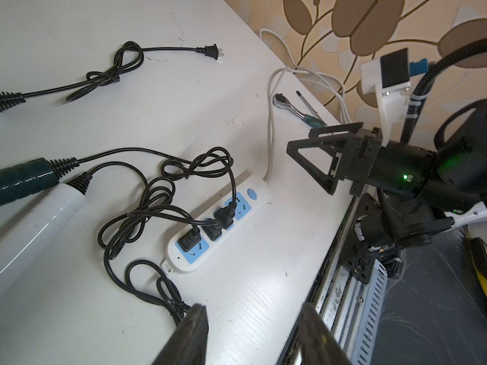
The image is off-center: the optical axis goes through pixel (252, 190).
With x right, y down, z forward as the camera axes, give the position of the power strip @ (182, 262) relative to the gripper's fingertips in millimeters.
(-90, 32, 178)
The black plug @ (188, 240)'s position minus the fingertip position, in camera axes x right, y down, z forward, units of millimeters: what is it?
(-83, 8, 184)
